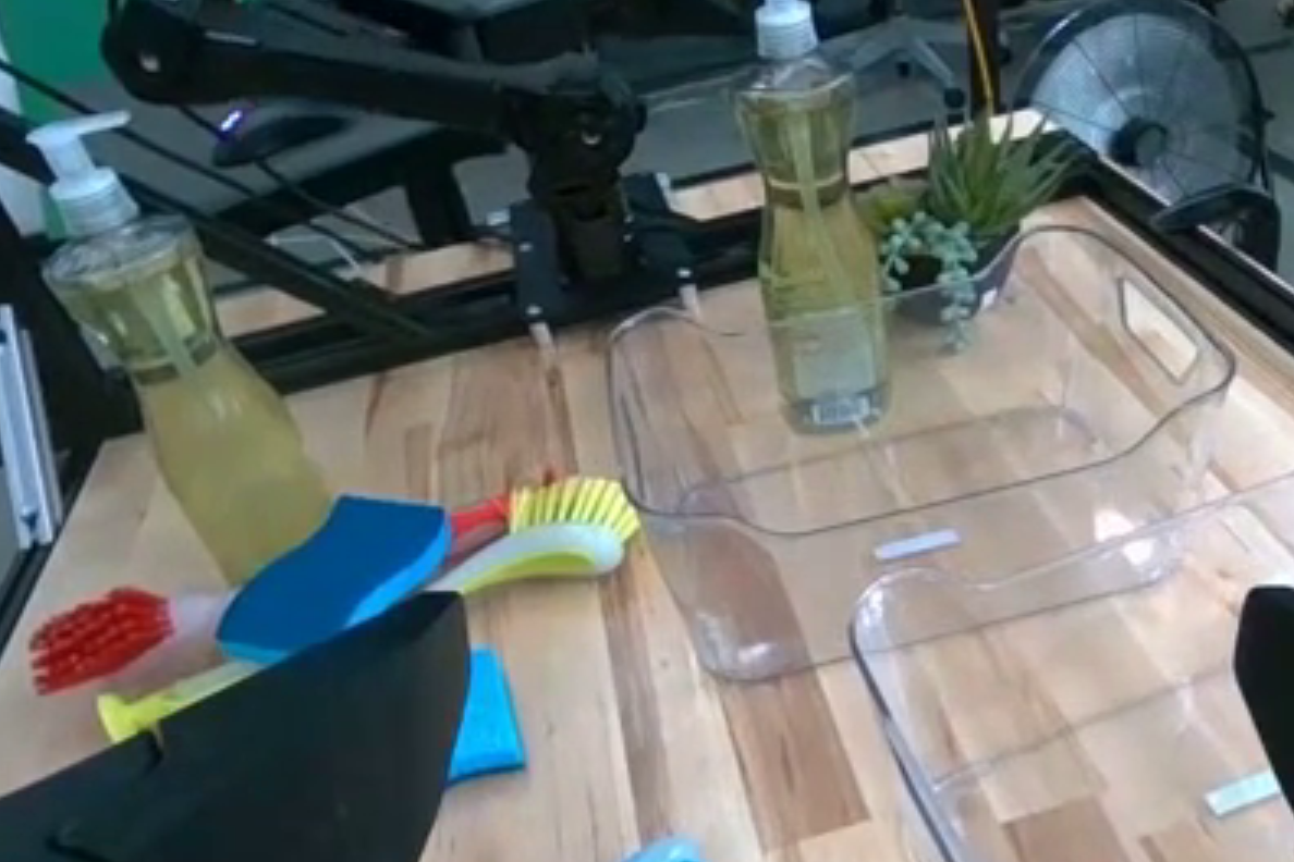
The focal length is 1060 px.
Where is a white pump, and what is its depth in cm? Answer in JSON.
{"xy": [86, 191], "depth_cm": 43.7}
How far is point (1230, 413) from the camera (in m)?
0.566
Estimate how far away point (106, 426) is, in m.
0.705
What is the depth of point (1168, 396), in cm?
58.4
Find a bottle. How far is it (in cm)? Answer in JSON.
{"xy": [122, 269], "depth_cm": 44.5}
